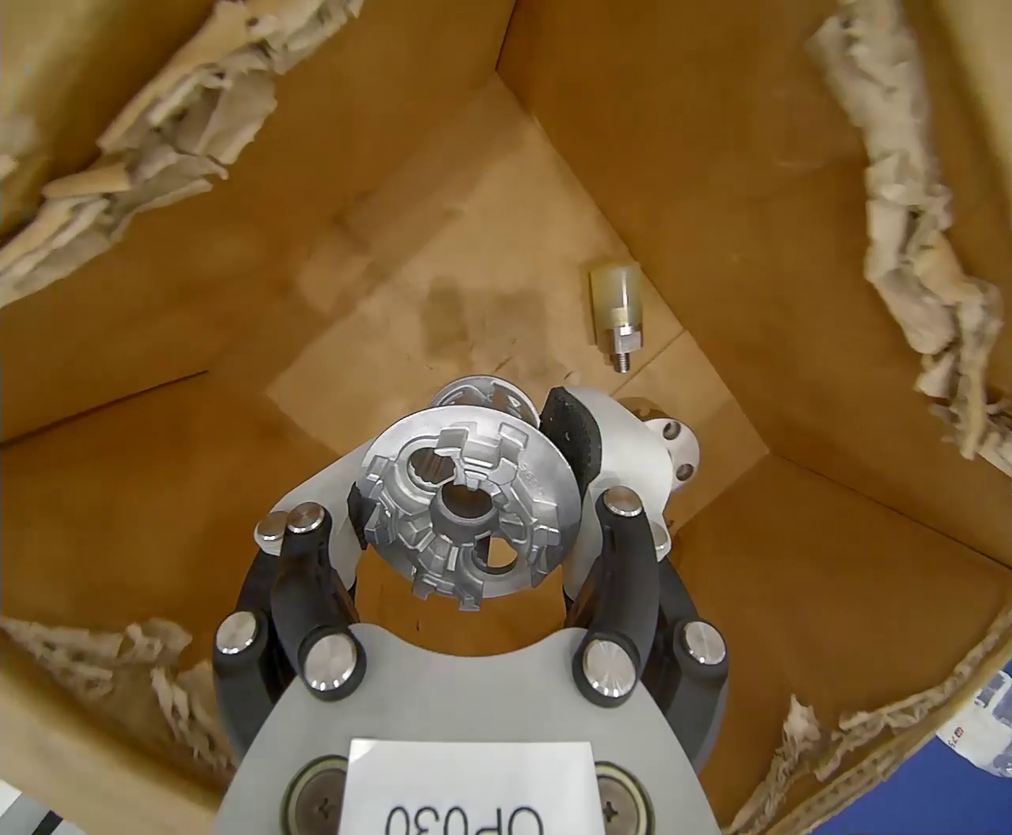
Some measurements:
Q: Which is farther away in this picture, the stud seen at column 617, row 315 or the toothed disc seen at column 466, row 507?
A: the stud
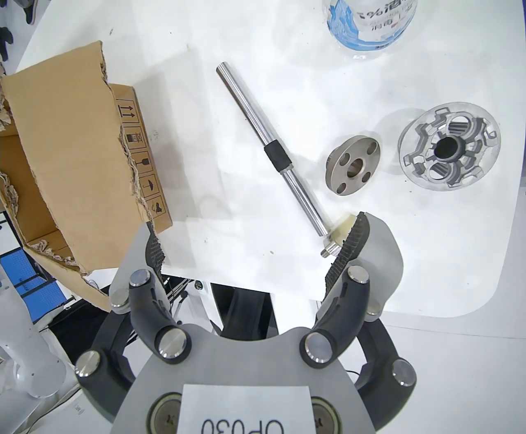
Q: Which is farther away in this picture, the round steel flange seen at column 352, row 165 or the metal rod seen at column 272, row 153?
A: the metal rod
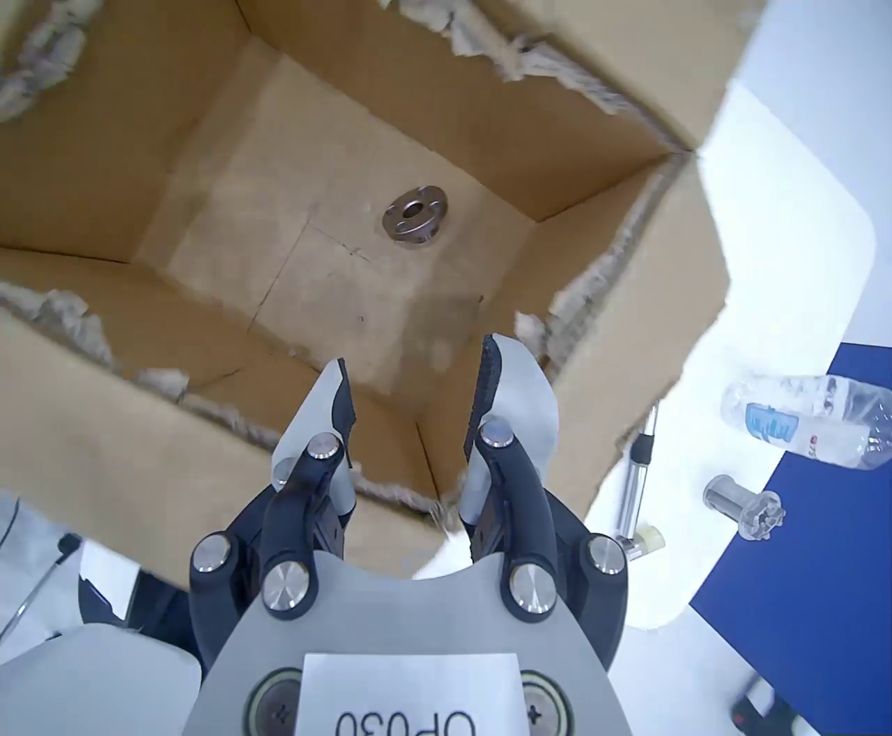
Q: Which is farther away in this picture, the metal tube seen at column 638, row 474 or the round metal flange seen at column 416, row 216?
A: the metal tube
